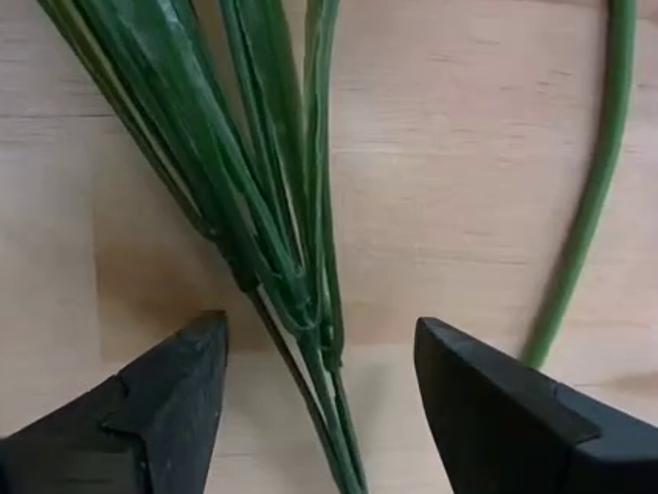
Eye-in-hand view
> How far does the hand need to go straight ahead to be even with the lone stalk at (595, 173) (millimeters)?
21 millimeters along the approach axis.
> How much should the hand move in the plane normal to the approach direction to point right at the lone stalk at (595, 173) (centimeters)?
You'd move 6.4 centimeters right and 3.3 centimeters up.
